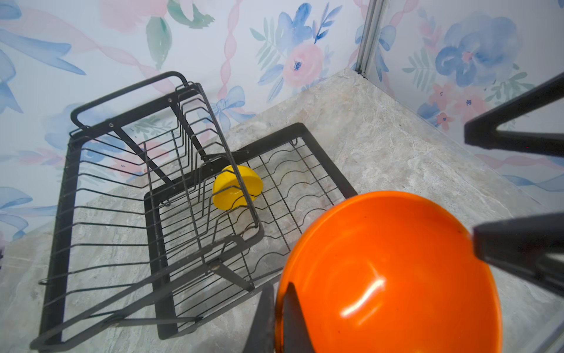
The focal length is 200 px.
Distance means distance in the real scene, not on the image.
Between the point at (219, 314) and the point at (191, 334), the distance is 0.061 m.
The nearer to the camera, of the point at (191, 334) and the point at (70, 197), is the point at (70, 197).
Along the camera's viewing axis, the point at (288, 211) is 0.458 m out.
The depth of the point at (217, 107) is 0.556 m.
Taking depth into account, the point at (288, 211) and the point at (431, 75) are 0.525 m apart.
